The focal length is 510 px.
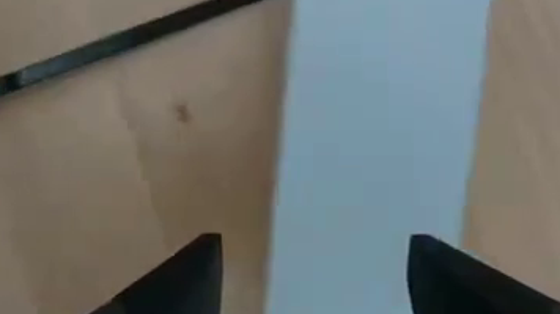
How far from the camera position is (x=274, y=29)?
14.7cm

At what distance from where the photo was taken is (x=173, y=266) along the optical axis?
0.08m

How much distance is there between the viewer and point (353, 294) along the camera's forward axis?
14.5 centimetres

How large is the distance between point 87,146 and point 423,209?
0.10 meters

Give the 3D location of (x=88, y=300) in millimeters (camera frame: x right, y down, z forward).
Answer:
(-56, 43, 149)

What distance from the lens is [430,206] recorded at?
14.3cm

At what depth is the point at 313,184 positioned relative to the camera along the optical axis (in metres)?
0.14

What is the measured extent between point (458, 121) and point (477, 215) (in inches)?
1.18

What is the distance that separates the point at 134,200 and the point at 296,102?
5.5 centimetres

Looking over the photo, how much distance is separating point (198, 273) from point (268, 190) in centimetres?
6.9

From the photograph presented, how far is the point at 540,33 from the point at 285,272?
0.10 m

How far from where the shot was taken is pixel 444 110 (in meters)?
0.14

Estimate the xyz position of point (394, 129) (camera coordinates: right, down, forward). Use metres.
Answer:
(0.031, -0.008, 0.141)

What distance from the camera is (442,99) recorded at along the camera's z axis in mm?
140

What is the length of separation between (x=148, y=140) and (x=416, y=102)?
0.08m

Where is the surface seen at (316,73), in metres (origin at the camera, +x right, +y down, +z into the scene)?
(0.010, -0.023, 0.138)

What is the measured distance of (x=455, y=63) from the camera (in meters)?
0.14

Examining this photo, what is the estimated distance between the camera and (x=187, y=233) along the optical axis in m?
0.15
